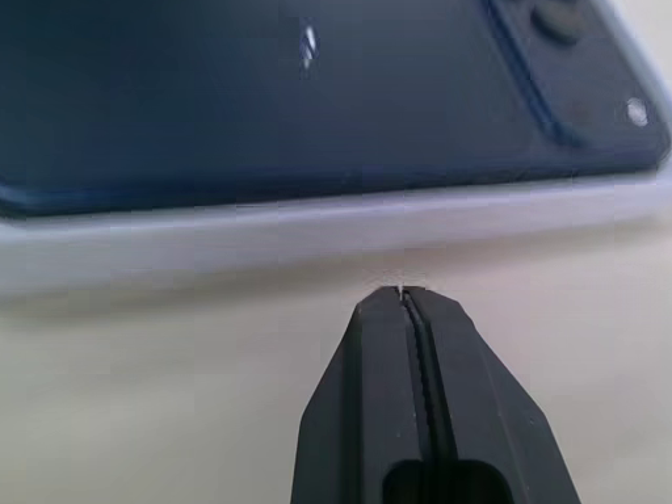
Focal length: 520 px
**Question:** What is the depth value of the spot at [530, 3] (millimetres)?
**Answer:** 158 mm

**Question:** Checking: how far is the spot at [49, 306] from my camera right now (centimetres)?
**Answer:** 10.7 cm

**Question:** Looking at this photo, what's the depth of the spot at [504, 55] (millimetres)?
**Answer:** 145 mm

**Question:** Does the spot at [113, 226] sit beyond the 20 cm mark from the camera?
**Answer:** no

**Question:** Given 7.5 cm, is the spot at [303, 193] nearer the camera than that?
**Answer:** no

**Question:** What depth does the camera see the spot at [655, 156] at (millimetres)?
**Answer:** 141 mm

